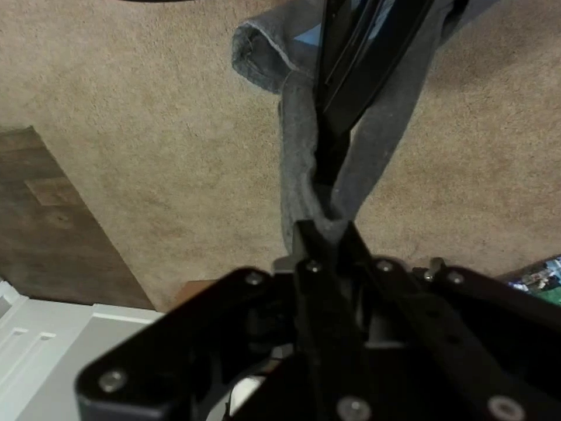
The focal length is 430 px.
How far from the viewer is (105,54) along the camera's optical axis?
1.325 metres

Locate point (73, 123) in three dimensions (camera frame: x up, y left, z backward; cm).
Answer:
(32.9, 78.5, -157.4)

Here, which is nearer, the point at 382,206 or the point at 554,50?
the point at 554,50

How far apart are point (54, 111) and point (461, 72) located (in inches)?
54.32

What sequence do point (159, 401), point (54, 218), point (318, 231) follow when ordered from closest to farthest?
1. point (159, 401)
2. point (318, 231)
3. point (54, 218)

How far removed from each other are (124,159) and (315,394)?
65.70 inches

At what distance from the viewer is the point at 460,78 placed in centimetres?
105.5

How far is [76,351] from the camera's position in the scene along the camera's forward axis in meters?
2.319

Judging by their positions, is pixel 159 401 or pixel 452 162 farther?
pixel 452 162

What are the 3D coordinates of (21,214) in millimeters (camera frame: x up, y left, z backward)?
(-20, 1356, -2154)

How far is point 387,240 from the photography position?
1447 millimetres

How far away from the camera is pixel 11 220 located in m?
2.224

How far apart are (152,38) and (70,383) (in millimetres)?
1824

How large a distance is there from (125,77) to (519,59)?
1.098 metres

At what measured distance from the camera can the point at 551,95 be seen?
1.020 meters

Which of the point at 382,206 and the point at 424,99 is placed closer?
the point at 424,99

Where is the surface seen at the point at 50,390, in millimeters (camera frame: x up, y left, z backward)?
(-938, 1198, -2155)

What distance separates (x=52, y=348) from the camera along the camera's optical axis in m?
2.391

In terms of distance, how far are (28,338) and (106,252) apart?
96.7 cm

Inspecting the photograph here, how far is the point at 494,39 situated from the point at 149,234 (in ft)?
4.826

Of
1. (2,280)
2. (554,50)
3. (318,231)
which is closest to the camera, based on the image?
(318,231)

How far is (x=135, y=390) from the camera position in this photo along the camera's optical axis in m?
0.082

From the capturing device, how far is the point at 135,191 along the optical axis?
1.718 metres
